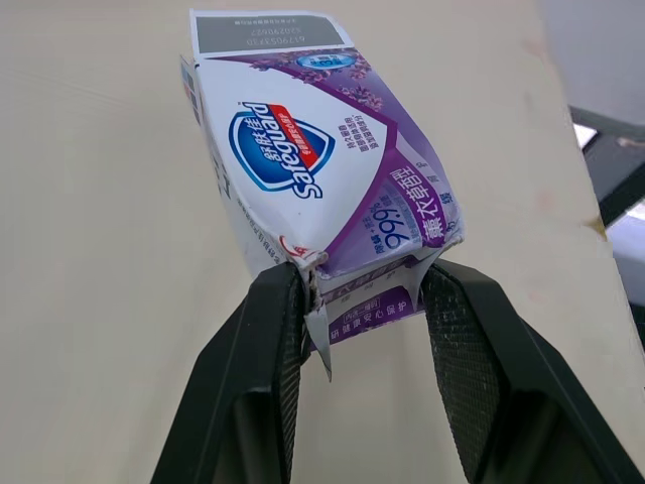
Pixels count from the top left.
Operator: Depth estimate for the spot at (562, 374), please.
Robot: 2.4 inches.
Operator: So how far away from us is the spot at (278, 330) in this picture?
Robot: 2.6 inches.
Operator: When you look at this picture and think about how far things are from the camera, which would you say is nearer, the spot at (257, 279) or the spot at (525, 69)?
Robot: The spot at (257, 279).
